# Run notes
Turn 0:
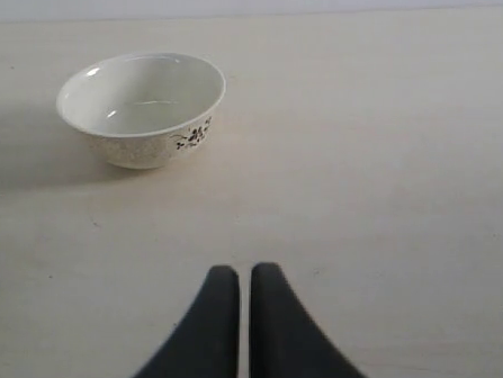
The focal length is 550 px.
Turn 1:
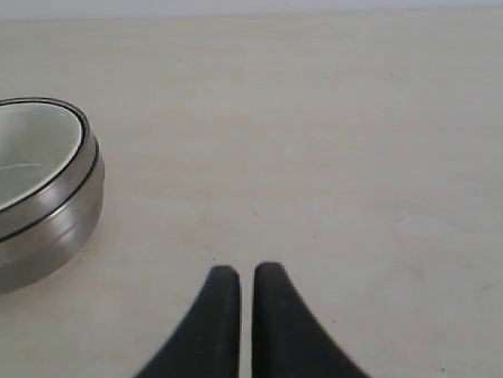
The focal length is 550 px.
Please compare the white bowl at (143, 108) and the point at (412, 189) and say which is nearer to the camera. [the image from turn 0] The point at (412, 189).
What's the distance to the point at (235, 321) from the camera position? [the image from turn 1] About 9.2 cm.
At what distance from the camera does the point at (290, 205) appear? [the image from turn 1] About 40.4 cm.
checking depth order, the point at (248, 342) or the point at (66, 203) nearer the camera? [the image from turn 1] The point at (248, 342).
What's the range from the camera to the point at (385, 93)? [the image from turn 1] About 51.1 cm.
